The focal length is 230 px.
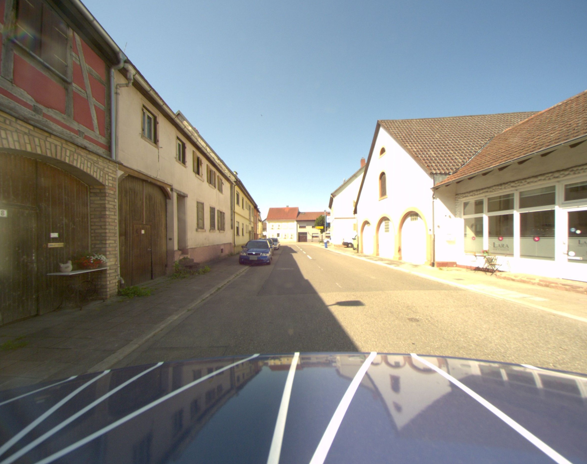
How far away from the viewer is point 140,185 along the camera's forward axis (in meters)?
7.44

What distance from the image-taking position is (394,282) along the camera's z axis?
27.3ft

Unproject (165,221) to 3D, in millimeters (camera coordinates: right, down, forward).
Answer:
(-4979, -391, 8984)

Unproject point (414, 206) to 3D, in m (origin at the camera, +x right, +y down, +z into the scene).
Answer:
(6.80, -1.42, 12.60)

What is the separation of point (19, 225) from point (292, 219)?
6891 cm

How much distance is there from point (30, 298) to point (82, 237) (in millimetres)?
1540

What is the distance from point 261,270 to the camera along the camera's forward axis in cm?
1173

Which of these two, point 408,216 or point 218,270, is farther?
point 408,216

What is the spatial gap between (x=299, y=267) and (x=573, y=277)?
32.3 ft

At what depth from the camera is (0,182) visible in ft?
12.3

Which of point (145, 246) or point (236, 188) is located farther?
point (236, 188)

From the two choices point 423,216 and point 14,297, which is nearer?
point 14,297

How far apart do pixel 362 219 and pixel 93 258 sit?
62.0ft

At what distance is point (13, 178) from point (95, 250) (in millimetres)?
1868

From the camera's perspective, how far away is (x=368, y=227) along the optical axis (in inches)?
780

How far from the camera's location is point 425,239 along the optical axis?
39.4 ft

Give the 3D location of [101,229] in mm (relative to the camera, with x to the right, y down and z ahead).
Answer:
(-4399, -59, 5303)

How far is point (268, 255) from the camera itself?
12.8m

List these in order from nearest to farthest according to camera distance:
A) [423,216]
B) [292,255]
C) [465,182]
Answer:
[465,182] < [423,216] < [292,255]

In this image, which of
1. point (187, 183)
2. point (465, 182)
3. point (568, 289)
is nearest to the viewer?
point (568, 289)

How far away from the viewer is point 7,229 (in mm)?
3819

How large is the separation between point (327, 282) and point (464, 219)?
737cm

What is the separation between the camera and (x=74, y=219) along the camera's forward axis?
5.04 metres
